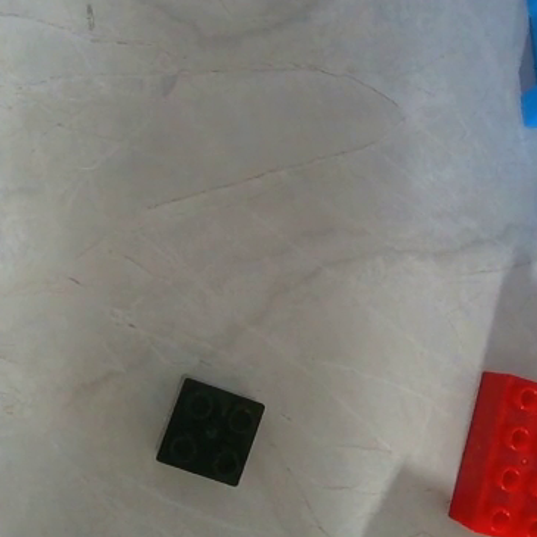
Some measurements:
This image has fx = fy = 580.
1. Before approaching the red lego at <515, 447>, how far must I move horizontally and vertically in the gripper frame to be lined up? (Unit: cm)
10.1 centimeters to the right, 8.1 centimeters down.
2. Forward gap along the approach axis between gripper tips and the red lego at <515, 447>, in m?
Approx. 0.105 meters.
